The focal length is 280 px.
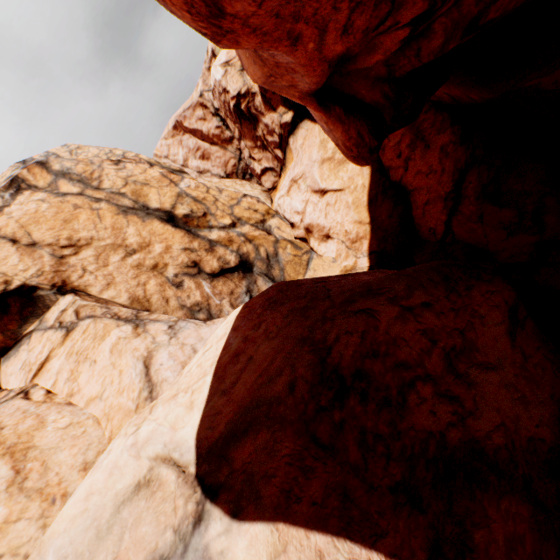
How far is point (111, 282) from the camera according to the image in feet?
42.9

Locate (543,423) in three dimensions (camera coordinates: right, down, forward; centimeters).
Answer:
(229, 125, 243)

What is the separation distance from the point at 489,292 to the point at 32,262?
15960 millimetres

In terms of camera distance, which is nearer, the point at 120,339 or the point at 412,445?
the point at 412,445

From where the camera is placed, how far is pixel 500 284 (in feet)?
8.74

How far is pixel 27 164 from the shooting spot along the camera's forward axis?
15797 mm

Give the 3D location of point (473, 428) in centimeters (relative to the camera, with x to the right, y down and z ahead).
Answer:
(156, 119, 226)

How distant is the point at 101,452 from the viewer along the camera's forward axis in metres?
6.99

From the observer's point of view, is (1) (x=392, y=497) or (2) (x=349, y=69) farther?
(2) (x=349, y=69)

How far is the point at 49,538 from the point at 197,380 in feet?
4.16

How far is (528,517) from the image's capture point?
2059 mm

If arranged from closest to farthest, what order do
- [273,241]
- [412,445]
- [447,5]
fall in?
[412,445] < [447,5] < [273,241]

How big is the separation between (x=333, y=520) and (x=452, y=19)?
6689mm

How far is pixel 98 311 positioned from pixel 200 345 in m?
4.43

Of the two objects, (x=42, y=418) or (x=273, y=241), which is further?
(x=273, y=241)

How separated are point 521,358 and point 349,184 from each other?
16.1 metres

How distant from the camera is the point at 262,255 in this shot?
17969mm

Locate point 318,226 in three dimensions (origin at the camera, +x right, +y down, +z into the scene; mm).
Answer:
(2514, -3474, 18078)

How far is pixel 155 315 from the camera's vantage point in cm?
1044

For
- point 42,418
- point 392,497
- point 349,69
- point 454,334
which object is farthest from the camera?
point 42,418

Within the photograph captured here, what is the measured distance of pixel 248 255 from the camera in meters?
17.7

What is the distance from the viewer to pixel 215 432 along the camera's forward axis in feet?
6.31

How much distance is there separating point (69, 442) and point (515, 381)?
926 centimetres
